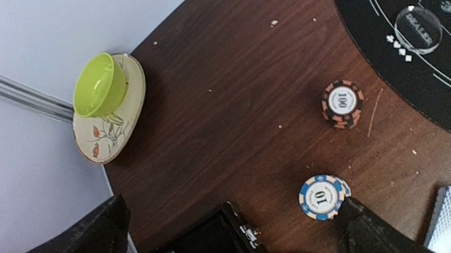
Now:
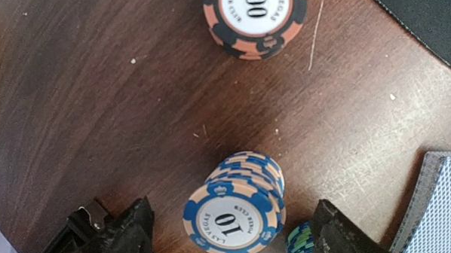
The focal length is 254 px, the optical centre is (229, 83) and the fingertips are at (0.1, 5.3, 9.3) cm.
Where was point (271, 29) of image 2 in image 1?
[348, 112]
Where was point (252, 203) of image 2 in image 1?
[333, 186]
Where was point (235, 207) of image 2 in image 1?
[325, 188]
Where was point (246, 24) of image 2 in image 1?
[338, 110]
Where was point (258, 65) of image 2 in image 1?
[343, 133]
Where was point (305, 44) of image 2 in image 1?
[366, 123]
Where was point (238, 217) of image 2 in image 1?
[326, 194]
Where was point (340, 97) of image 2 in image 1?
[384, 151]
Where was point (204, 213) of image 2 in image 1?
[310, 190]
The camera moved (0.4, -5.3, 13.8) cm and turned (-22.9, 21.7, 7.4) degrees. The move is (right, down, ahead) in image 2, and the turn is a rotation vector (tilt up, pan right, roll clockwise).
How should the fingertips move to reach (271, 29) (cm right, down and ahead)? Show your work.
Match in image 1: (348, 112)
Lens distortion: too large to triangulate
Depth by eye ~ 9.2 cm
Right of the camera = (x - centre x) * depth / focal length = (271 - 229) * 9.2 / 254 = 1.5 cm
Down from the camera = (y - centre y) * depth / focal length = (29 - 83) * 9.2 / 254 = -2.0 cm
From the fingertips = (right, down, depth) - fingertips = (1.5, -2.0, 9.2) - (0.1, 5.3, 9.3) = (1.4, -7.3, -0.1) cm
Is that point where the fingertips would close? no
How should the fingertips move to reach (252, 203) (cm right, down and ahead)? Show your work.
Match in image 1: (333, 186)
Lens distortion: large, but it mostly cancels out here
With the camera's turn undone = (333, 186) rotated by (22.9, -21.7, -7.4) degrees = (232, 69)
Shift in y = 69 - 203 = -134 px
Pixels from centre = 69 - 83 = -14 px
Depth = (focal length * move down - pixels from centre * move ahead) / shift = (254 * (-5.3) - (-14) * 13.8) / (-134) = (-1346.2 - (-193.2)) / (-134) = -1153 / (-134) = 8.6 cm
Right of the camera ~ 0.8 cm
Down from the camera ~ 4.5 cm
From the fingertips = (right, down, depth) - fingertips = (0.8, 4.5, 8.6) - (0.1, 5.3, 9.3) = (0.7, -0.8, -0.7) cm
Is that point where the fingertips would close? maybe
